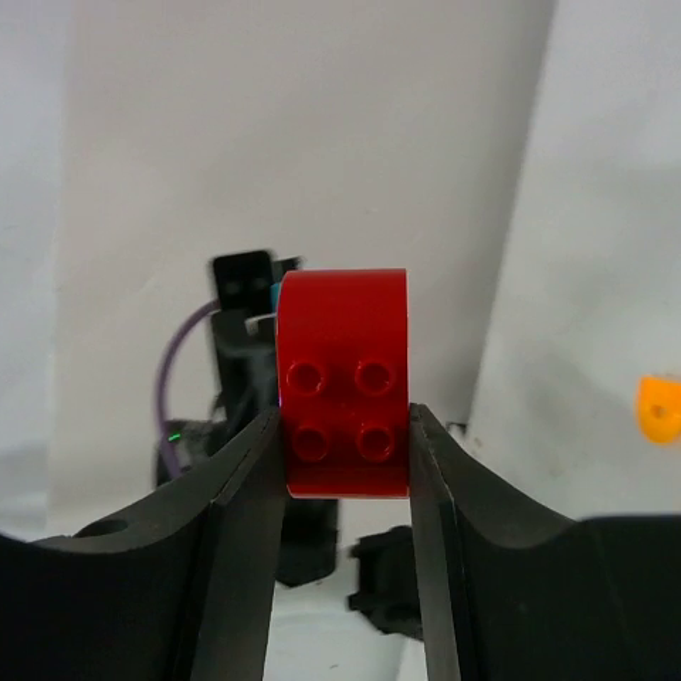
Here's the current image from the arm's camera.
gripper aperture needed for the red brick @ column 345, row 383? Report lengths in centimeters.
Approximately 3cm.
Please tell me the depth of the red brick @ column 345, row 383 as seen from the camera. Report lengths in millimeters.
Approximately 133mm.
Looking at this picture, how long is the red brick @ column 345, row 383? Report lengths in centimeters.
Approximately 6cm.
